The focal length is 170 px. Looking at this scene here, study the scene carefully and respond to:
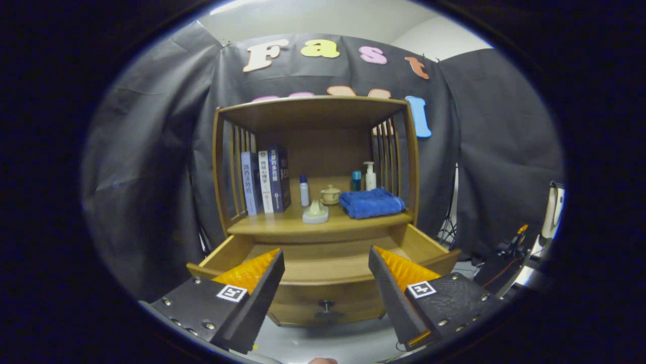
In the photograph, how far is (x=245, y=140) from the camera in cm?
54.3

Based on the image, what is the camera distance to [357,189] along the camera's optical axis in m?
0.672

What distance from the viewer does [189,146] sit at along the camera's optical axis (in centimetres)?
56.7

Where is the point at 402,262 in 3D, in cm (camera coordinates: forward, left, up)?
(10.5, -5.8, -6.4)

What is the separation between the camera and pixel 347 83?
0.716 metres

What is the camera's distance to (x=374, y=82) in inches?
29.02

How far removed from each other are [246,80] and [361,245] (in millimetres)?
1074

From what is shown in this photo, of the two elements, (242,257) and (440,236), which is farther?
(440,236)

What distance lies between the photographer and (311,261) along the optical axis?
431 millimetres

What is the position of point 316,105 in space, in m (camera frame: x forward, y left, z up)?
(0.431, 0.030, 0.280)

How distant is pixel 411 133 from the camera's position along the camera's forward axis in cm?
40.3

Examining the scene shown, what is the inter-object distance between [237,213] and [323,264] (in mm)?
321

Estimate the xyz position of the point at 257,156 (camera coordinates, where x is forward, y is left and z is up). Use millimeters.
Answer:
(574, 258, 137)

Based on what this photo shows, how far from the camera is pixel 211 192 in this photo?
2.054ft

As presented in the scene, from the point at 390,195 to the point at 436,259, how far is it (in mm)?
306

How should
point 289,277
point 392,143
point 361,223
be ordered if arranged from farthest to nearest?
point 392,143 > point 361,223 > point 289,277

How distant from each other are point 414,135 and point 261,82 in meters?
0.813

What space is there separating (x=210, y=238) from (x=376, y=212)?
0.747 metres

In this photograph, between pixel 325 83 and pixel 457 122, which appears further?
pixel 457 122

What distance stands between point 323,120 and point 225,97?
580 mm

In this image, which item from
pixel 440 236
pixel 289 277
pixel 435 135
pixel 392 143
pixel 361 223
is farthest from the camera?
pixel 440 236

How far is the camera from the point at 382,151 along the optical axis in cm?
63.0

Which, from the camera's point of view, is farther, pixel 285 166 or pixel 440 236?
pixel 440 236
